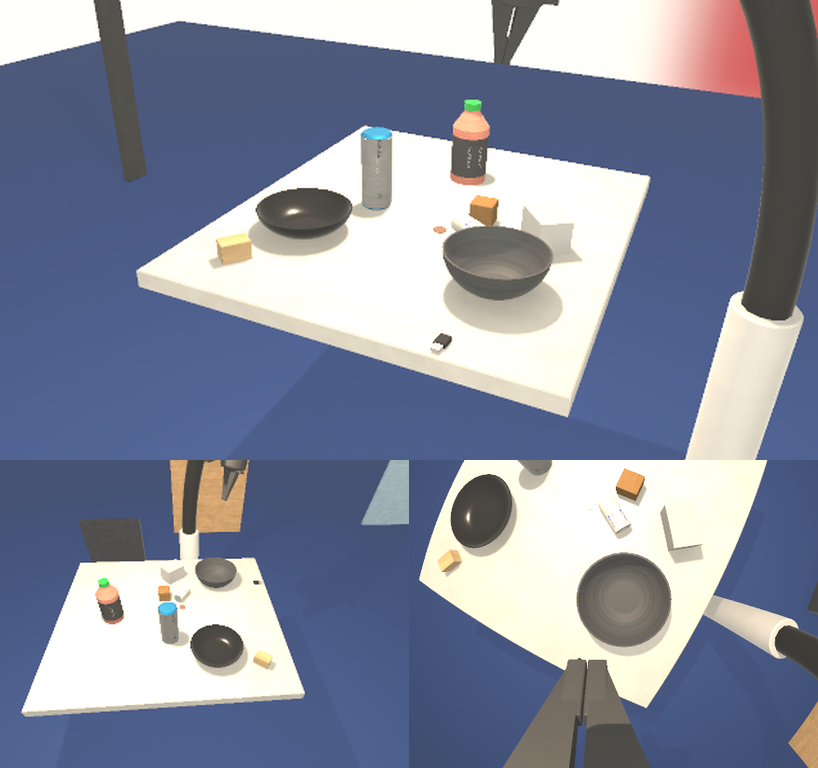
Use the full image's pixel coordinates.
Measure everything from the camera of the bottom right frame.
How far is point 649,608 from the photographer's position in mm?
419

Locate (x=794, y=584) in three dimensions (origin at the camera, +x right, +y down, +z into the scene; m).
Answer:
(1.196, -0.183, 1.221)

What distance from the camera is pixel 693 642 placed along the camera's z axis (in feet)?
4.328

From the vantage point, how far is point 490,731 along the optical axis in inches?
60.14

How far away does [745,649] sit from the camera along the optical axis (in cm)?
131.2

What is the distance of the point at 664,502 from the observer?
0.394 metres

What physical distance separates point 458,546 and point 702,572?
516 mm

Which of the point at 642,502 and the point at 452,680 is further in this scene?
the point at 452,680

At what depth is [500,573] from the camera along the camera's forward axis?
0.432 metres

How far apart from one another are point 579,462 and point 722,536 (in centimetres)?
31.1

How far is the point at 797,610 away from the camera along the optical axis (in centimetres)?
124.9

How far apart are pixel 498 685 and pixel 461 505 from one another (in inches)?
53.60

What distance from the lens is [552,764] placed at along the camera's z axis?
0.203 ft

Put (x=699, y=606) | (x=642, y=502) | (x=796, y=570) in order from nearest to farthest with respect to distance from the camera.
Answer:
1. (x=642, y=502)
2. (x=699, y=606)
3. (x=796, y=570)

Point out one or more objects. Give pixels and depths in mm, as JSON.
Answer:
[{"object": "battery", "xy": [614, 514], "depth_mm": 372}, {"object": "block", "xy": [681, 526], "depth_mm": 349}, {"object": "bowl", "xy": [623, 599], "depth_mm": 426}, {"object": "cube", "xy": [629, 484], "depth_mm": 355}]

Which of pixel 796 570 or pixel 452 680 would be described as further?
pixel 452 680

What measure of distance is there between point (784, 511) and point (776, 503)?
0.083 m

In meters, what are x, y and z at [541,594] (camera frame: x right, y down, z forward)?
(-0.138, -0.036, 0.436)
